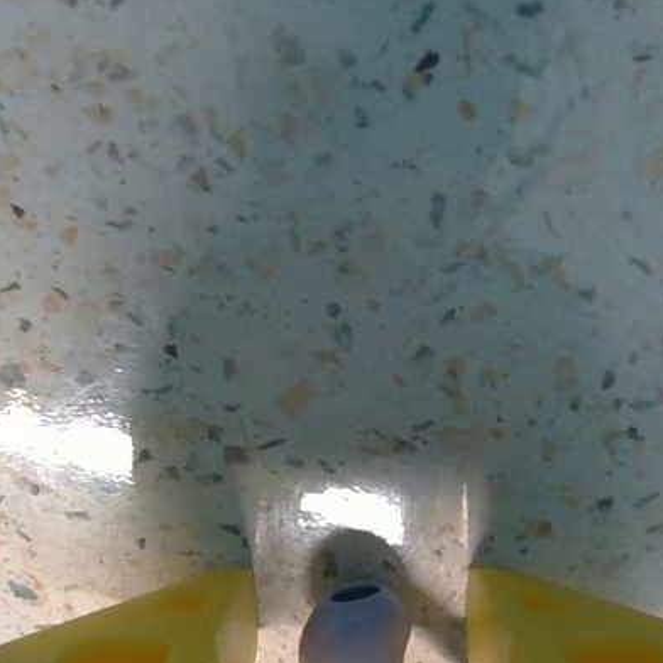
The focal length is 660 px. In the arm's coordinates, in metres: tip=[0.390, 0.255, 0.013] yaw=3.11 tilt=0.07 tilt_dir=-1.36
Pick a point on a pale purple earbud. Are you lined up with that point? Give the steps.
Pale purple earbud: at (357, 660)
Spot straight below the gripper: (360, 599)
Gap right in the picture ≈ 0.000 m
Gap up in the picture ≈ 0.000 m
Picture right, in the arm's axes = (cos(yaw), sin(yaw)) = (cos(3.11), sin(3.11)) = (-1.000, 0.032)
Picture up, in the arm's axes = (-sin(yaw), cos(yaw)) = (-0.032, -1.000)
Move = gap right × picture right + gap up × picture up = 0.000 × (-1.000, 0.032) + 0.000 × (-0.032, -1.000) = (0.000, 0.000) m
Target = tip + move = (0.390, 0.255) + (0.000, 0.000) = (0.390, 0.255) m
Length of the move = √(0.000² + 0.000²) = 0.000 m
Lined up (within 0.02 m)? 0.000 < 0.02, so yes
